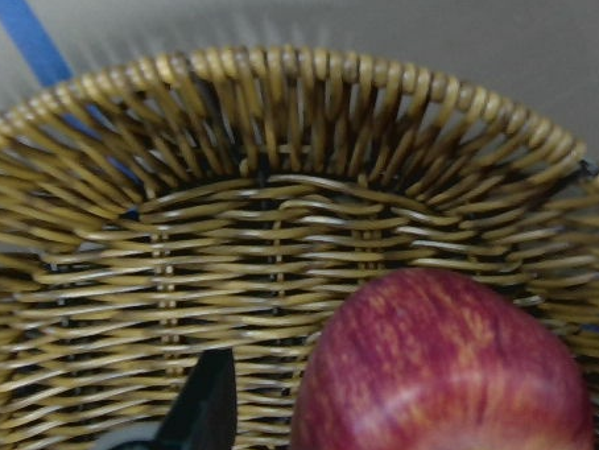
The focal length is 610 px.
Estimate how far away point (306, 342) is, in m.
0.18
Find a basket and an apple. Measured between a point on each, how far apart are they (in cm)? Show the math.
Basket: pixel (172, 206), depth ~ 16.5 cm
Apple: pixel (436, 383), depth ~ 11.4 cm
Gap in the image plane ~ 7.2 cm
Depth gap = 16.5 - 11.4 = 5.1 cm
Total distance = sqrt(gap in the image plane**2 + depth gap**2) = sqrt(7.2**2 + 5.1**2) = 8.8 cm
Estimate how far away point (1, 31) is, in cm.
16.1
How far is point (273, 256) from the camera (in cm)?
17.0
